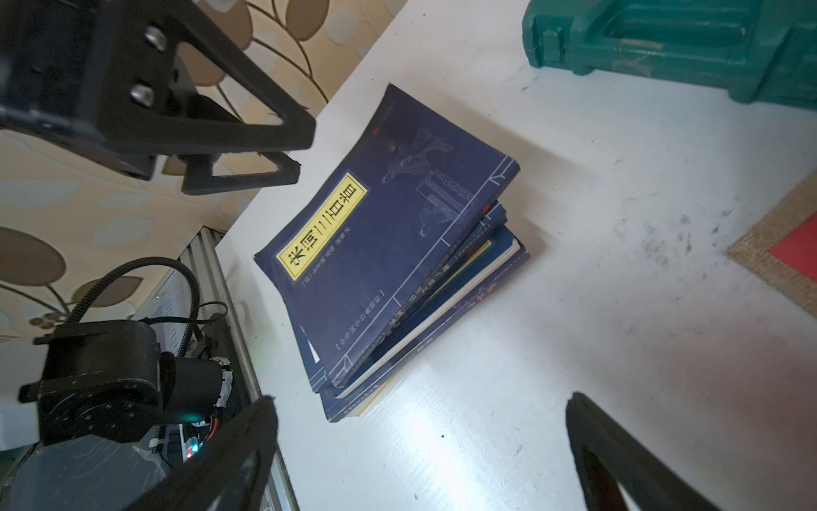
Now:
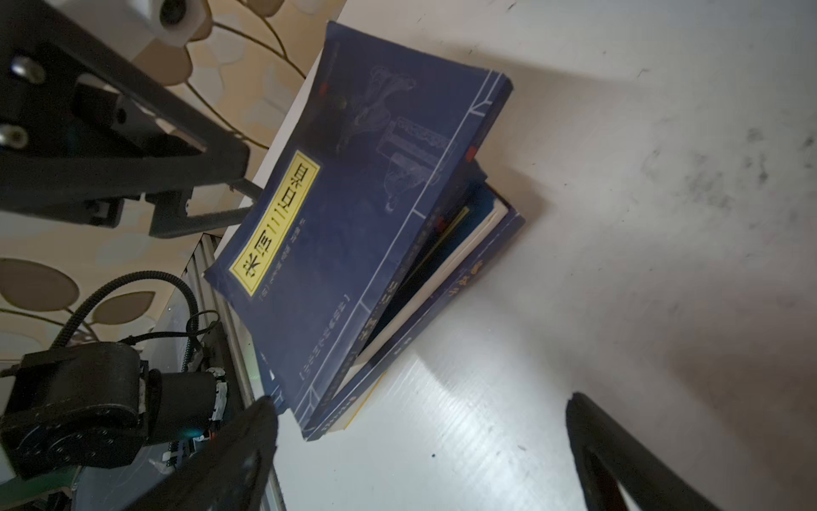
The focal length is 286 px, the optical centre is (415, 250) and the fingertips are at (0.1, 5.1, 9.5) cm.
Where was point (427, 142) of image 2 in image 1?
[456, 192]
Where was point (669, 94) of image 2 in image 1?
[633, 182]
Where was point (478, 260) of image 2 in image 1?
[493, 282]
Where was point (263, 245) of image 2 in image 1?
[309, 241]
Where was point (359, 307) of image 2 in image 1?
[392, 301]
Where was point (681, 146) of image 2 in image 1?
[640, 219]
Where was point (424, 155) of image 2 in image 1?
[453, 201]
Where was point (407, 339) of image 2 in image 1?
[429, 339]
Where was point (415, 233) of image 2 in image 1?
[441, 255]
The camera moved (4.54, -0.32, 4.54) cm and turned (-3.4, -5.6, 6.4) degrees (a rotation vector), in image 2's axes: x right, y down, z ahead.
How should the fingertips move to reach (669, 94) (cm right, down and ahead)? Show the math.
In image 1: (633, 182)
Lens distortion: small, but non-square pixels can throw off triangulation
Depth by eye: about 15.1 cm
Right of the camera: about 13.4 cm
Down from the camera: about -7.7 cm
From the fingertips = (right, down, depth) - fingertips = (13.4, -7.7, 15.1) - (0.1, 5.1, 9.5) = (13.3, -12.8, 5.6) cm
Is that point where the fingertips would close? no
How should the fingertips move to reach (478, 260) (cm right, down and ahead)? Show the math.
In image 1: (493, 282)
Lens distortion: small
Without the rotation = (493, 282) rotated by (3.4, 5.6, -6.4) degrees = (526, 255)
Shift in x = 526 - 478 = 48 px
Pixels from centre = 526 - 415 = 111 px
Depth = (focal length * move right - pixels from centre * move ahead) / shift = (286 * 4.54 - 111 * 4.54) / 48 = (1298.44 - 503.94) / 48 = 794.5 / 48 = 16.6 cm
Right of the camera = (x - centre x) * depth / focal length = (478 - 415) * 16.6 / 286 = 3.7 cm
Down from the camera = (y - centre y) * depth / focal length = (260 - 250) * 16.6 / 286 = 0.6 cm
From the fingertips = (right, down, depth) - fingertips = (3.7, 0.6, 16.6) - (0.1, 5.1, 9.5) = (3.6, -4.5, 7.1) cm
Is that point where the fingertips would close? no
